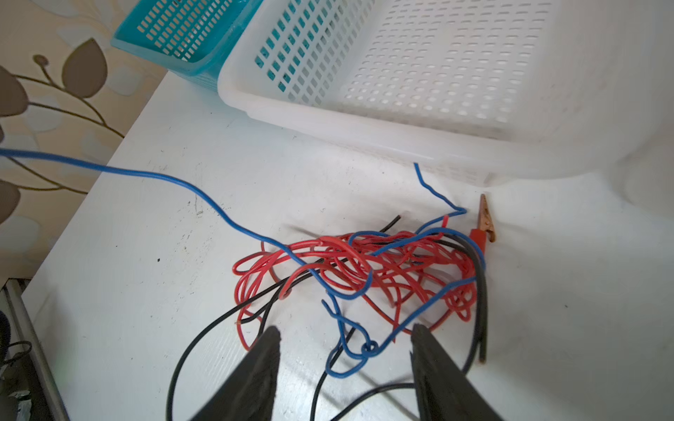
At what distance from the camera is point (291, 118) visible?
0.492 feet

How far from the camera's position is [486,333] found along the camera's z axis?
0.514 feet

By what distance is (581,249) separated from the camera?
6.12 inches

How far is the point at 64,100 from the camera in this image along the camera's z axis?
45.8 cm

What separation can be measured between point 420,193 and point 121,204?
0.49 m

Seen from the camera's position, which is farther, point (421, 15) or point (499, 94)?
point (421, 15)

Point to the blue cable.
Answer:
(160, 178)

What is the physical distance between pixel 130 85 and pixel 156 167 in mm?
285

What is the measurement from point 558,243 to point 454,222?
65mm

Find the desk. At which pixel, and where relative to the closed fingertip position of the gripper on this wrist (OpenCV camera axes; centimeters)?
(146,292), offset (-25.5, 5.5, 20.8)

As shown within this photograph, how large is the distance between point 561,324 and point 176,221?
41.5 cm

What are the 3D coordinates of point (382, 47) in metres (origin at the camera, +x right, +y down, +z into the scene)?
(0.045, -0.176, 0.282)

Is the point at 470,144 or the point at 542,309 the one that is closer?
the point at 470,144

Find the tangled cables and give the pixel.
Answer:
(364,262)

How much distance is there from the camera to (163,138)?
42.5cm

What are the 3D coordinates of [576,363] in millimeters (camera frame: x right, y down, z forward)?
(136, 88, 139)

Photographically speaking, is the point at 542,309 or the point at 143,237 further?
the point at 143,237

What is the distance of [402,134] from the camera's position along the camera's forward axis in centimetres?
11.4

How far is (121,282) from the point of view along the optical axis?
0.33m

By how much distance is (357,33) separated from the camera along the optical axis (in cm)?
29.0
